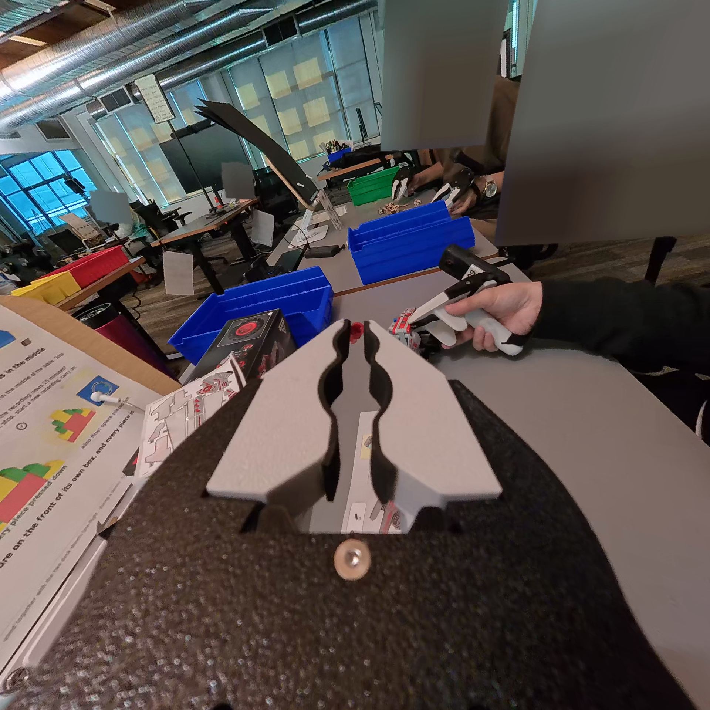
the printed sheet at pixel (57, 442) z distance from camera: 0.28 m
the green bin at pixel (371, 188) depth from viewpoint: 1.55 m
depth order the point at (120, 371) vs the point at (222, 468) - farther: the point at (120, 371)
